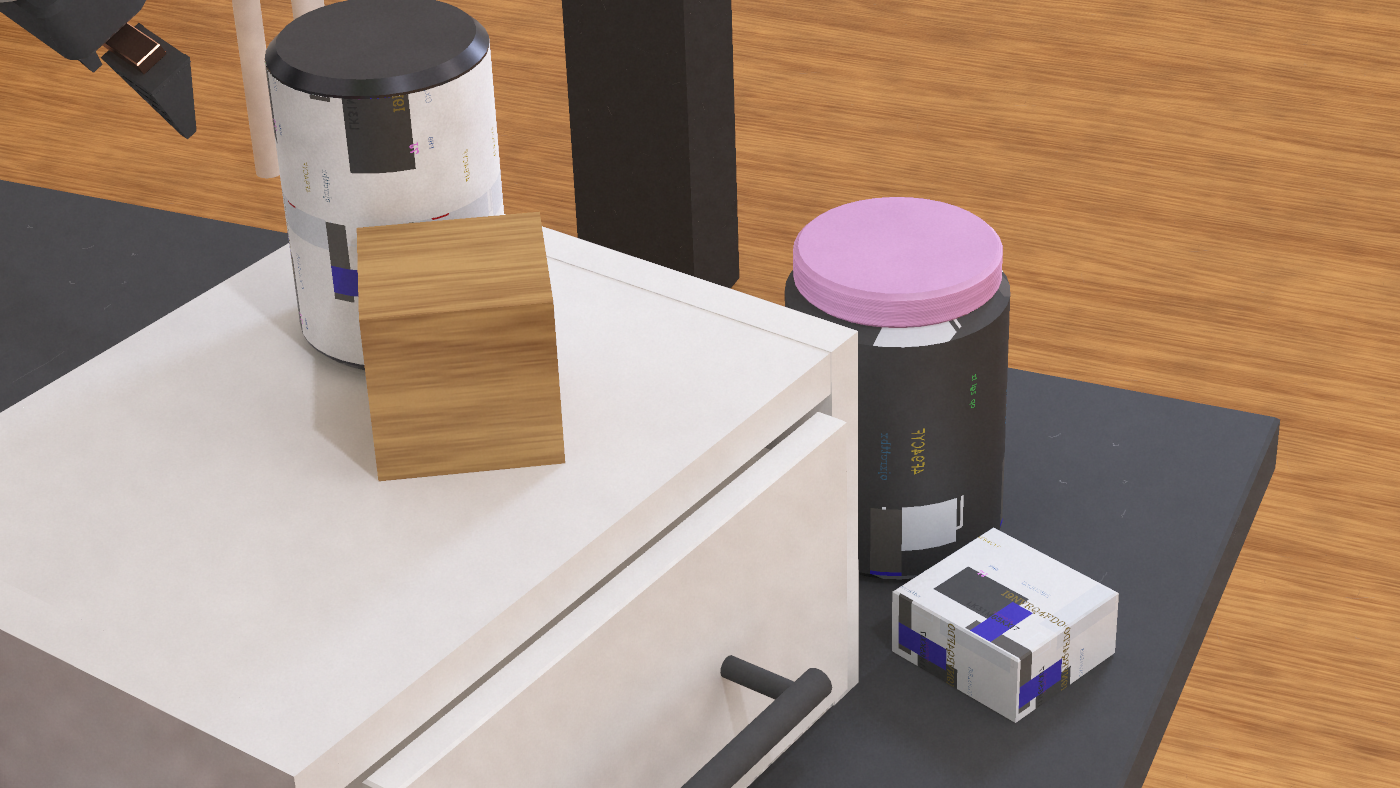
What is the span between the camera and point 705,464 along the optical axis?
32.96 inches

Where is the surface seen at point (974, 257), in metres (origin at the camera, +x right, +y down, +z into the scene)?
(0.104, -0.052, 0.982)

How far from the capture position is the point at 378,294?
80.7 centimetres

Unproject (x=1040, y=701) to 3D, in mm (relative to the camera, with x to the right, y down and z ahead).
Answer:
(126, 114, 960)

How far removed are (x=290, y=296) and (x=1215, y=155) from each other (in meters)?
1.913

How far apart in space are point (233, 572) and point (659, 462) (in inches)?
5.51

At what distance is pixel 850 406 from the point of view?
0.906 meters

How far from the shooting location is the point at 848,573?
37.13 inches

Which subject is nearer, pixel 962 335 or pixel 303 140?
pixel 303 140

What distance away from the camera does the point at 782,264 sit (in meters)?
2.536

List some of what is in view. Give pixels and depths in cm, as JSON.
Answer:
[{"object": "can", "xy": [376, 141], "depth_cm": 83.1}, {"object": "cube", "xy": [459, 346], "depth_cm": 80.4}]

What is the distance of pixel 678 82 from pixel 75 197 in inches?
40.16

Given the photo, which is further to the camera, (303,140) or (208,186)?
(208,186)

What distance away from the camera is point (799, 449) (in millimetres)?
867

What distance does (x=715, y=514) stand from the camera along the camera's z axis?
32.95 inches

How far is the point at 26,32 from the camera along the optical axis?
3071mm

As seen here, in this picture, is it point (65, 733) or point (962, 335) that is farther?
point (962, 335)

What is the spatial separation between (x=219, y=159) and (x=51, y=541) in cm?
201.4
